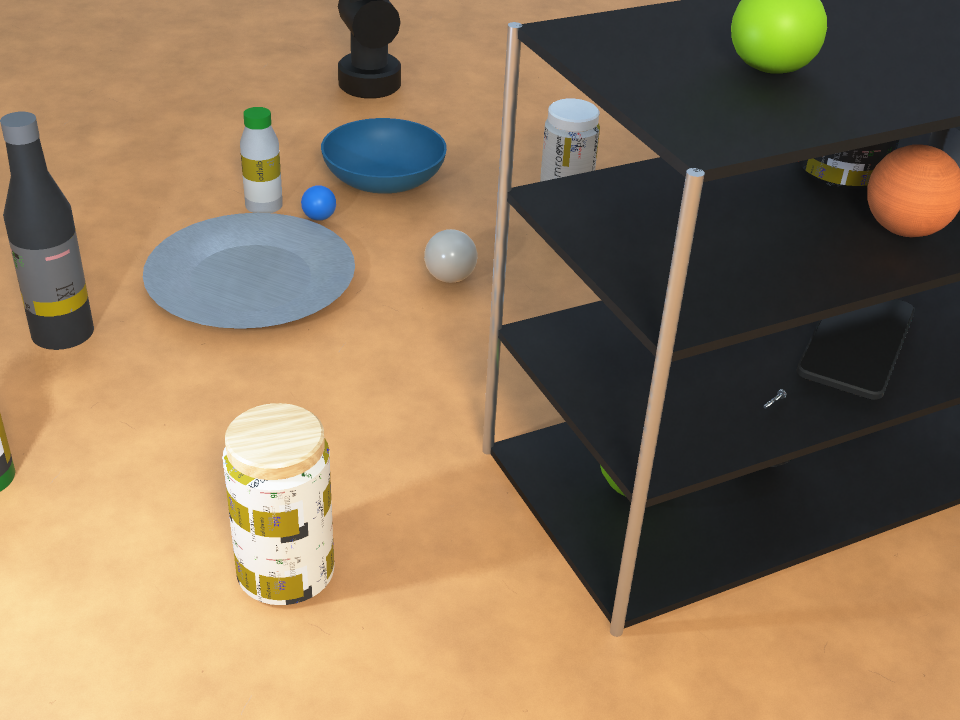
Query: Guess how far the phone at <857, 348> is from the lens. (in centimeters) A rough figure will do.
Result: 98 cm.
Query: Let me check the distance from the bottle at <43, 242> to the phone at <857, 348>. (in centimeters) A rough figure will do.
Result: 72 cm.
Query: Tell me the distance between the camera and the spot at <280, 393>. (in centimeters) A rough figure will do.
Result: 113 cm.
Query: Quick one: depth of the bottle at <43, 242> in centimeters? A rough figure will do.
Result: 110 cm.
